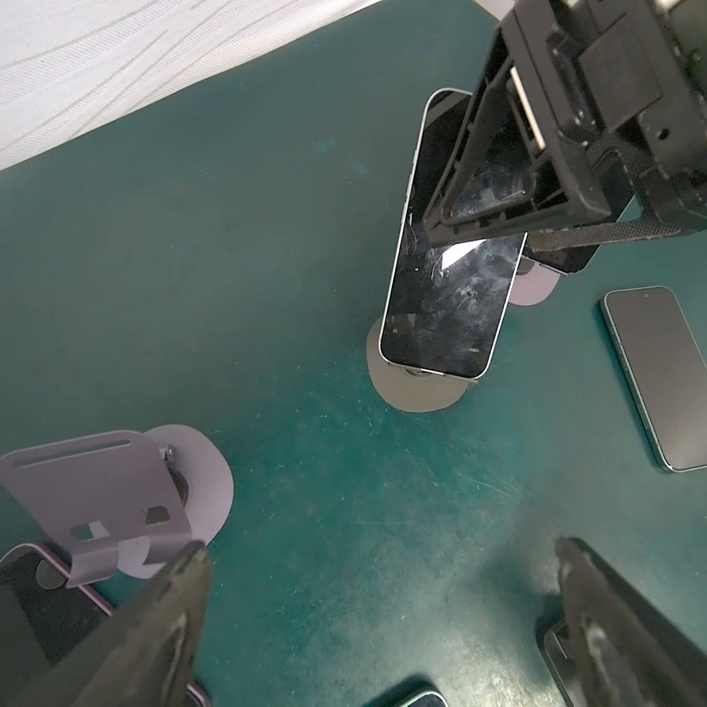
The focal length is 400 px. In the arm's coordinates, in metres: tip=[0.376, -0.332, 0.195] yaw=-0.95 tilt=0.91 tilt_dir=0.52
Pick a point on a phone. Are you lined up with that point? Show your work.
Phone: pixel (690, 430)
Going straight down, the gripper lands at: (348, 546)
Offset right in the picture ≈ 0.270 m
Offset up in the picture ≈ 0.078 m
Picture right, in the arm's axes = (cos(yaw), sin(yaw)) = (cos(-0.95), sin(-0.95)) = (0.582, -0.813)
Picture up, in the arm's axes = (-sin(yaw), cos(yaw)) = (0.813, 0.582)
Move = offset right × picture right + offset up × picture up = 0.270 × (0.582, -0.813) + 0.078 × (0.813, 0.582) = (0.221, -0.174) m
Goal = tip + move = (0.376, -0.332) + (0.221, -0.174) = (0.597, -0.506) m
Distance to move = √(0.221² + (-0.174)²) = 0.281 m
Lined up (within 0.02 m)? 0.281 ≥ 0.02, so no
